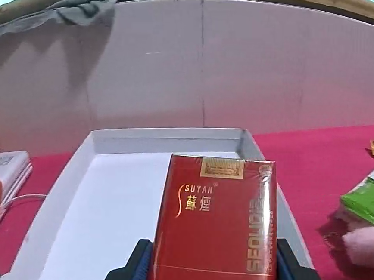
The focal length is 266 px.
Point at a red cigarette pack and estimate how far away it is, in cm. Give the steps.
Position in the image: (219, 248)
Edge pixels: (154, 244), (276, 256)
Apparent size = √((276 - 154)² + (256 - 244)²) = 123 px
Actual size ≈ 5.0 cm
Depth = focal length × actual size / apparent size = 266 × 5.0 / 123 = 10.8 cm
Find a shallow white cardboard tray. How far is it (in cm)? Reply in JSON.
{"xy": [111, 188], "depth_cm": 33.9}
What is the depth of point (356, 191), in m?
0.269
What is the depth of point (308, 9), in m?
0.396
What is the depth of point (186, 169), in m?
0.124
